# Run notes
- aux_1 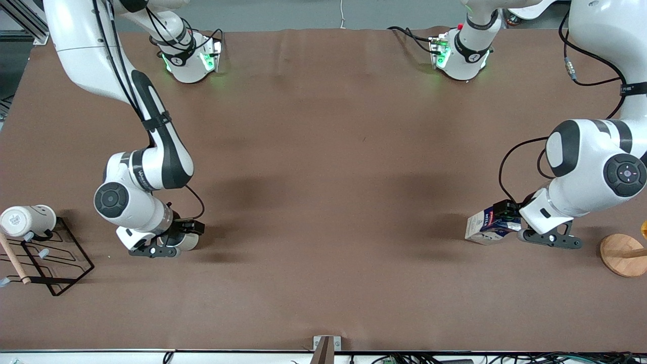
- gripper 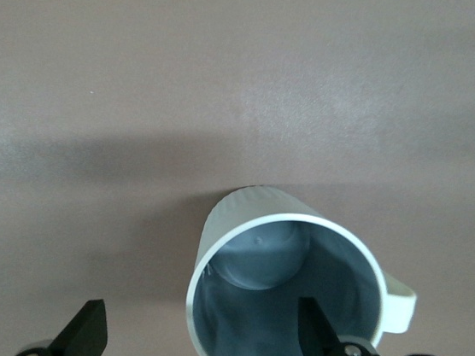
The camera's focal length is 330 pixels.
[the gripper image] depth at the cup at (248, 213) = 0.139m
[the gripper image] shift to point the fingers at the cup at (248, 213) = 0.021m to the right and 0.050m up
